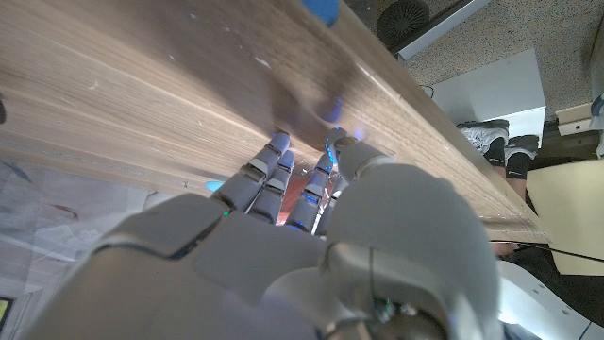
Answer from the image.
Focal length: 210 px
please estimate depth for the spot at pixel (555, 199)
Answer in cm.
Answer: The estimated depth of the spot at pixel (555, 199) from the camera is 116.0 cm.
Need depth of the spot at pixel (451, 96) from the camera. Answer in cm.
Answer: Measured from the camera, the spot at pixel (451, 96) is 100.1 cm away.
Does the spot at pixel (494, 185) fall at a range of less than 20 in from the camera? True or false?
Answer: true
